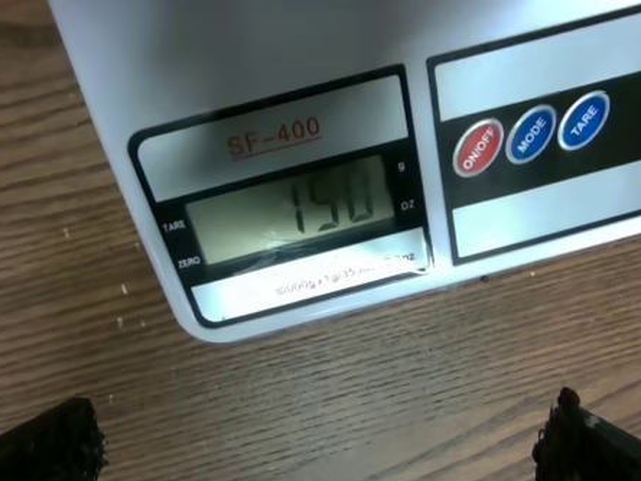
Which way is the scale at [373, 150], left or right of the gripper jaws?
That's right.
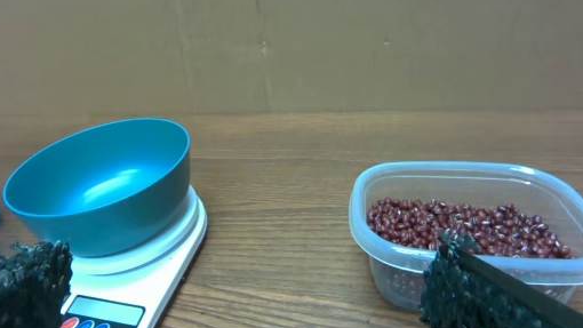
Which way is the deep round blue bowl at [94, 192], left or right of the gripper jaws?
That's left.
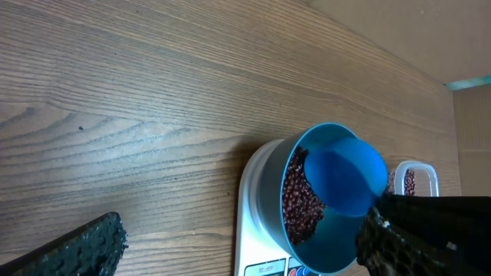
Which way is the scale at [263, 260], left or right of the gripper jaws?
That's right.
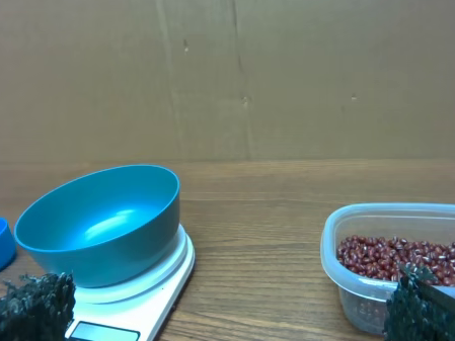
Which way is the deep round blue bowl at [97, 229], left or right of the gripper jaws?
That's left.
